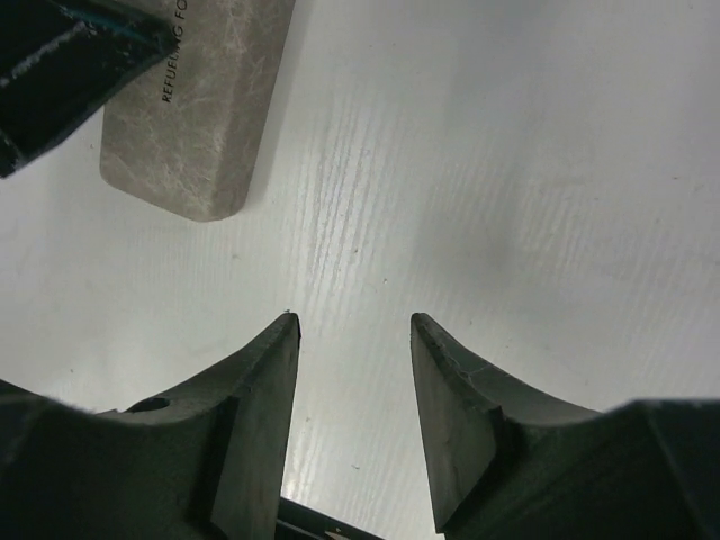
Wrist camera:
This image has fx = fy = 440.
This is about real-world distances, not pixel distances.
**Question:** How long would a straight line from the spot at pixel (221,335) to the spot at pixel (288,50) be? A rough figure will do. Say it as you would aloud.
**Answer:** one hundred fifty-nine millimetres

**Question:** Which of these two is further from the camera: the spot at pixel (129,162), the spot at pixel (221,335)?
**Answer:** the spot at pixel (221,335)

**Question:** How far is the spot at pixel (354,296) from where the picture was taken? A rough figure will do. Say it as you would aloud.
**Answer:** two hundred twenty-seven millimetres

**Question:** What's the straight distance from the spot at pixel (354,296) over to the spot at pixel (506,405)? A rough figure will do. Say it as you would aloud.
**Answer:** one hundred fifty-six millimetres

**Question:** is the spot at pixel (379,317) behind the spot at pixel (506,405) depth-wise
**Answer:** yes

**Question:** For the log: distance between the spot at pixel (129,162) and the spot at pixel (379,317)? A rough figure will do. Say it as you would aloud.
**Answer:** one hundred forty-one millimetres

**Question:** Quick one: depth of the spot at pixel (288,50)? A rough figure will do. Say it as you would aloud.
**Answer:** two hundred three millimetres

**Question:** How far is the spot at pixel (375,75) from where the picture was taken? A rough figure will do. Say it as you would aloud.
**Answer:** one hundred ninety-five millimetres

